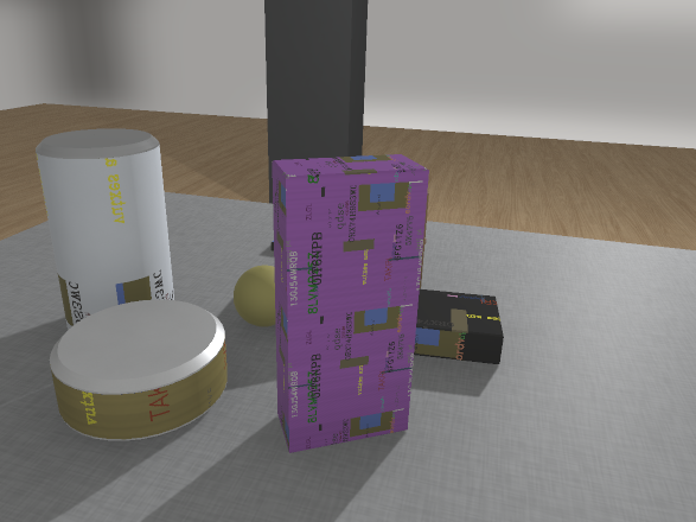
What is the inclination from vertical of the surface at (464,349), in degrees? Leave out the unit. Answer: 0
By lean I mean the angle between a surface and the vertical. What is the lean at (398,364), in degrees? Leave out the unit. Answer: 0
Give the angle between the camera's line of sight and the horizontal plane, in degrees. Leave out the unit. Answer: 24
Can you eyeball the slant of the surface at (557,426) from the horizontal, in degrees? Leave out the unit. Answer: 0
